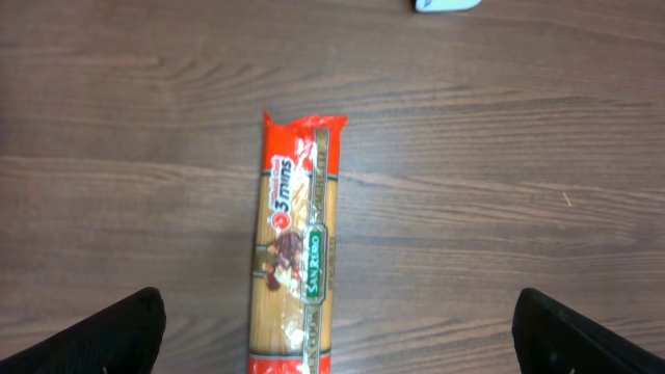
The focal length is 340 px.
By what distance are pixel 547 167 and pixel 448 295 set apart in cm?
20.5

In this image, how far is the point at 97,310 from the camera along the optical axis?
34.1cm

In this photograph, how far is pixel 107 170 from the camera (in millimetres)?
357

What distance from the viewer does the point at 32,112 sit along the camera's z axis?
1.161ft

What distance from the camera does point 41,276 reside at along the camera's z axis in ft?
1.107

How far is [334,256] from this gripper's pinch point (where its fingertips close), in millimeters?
269

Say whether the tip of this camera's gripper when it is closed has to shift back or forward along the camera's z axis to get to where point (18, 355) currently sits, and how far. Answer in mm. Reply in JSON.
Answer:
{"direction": "back", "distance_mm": 34}

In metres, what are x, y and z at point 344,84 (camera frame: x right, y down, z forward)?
(0.013, -0.123, 0.401)

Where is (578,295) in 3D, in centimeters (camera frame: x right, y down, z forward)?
(30.0, 13.2, 40.9)

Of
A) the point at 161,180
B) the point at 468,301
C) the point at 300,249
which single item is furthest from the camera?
the point at 468,301

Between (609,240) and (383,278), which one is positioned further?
(609,240)

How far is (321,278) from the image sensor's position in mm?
342

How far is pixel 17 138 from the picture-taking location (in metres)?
0.349

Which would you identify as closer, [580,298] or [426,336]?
[426,336]

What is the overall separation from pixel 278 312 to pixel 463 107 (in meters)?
0.321

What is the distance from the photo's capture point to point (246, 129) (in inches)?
14.98

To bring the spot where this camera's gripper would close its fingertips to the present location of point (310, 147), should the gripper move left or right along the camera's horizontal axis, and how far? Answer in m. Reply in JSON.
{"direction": "left", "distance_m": 0.023}

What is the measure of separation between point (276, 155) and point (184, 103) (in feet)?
0.423

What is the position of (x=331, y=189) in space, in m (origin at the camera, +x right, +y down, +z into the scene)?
(-0.002, 0.002, 0.356)

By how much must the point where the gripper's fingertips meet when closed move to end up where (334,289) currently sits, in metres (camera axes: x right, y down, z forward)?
(0.001, 0.079, 0.279)

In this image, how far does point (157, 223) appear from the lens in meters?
0.357

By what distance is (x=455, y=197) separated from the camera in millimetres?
403

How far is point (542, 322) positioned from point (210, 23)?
0.428 meters

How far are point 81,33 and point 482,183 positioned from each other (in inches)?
19.30

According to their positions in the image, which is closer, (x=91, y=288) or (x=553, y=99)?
(x=91, y=288)

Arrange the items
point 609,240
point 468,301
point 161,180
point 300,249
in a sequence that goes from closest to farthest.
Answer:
1. point 300,249
2. point 161,180
3. point 468,301
4. point 609,240

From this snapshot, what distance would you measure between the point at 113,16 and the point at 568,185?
580mm
